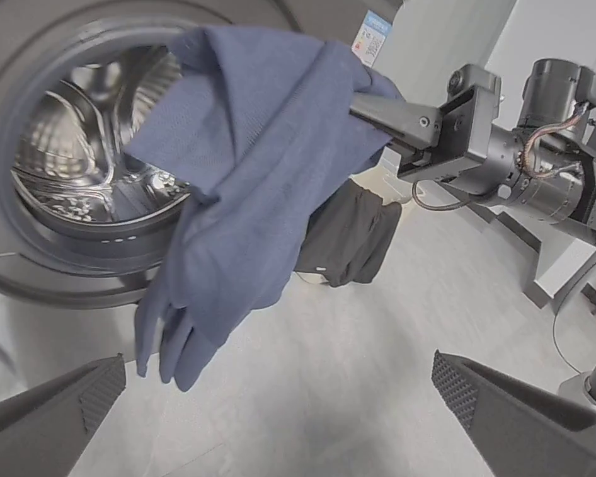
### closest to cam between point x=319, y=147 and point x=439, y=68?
Point x=319, y=147, it seems.

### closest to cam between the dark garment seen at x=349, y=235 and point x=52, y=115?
Point x=52, y=115, it seems.

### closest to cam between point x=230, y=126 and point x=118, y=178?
Point x=230, y=126, it seems.

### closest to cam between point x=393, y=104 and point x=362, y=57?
Point x=393, y=104, it seems.

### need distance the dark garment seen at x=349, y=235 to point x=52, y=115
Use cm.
Estimated: 69.5 cm.

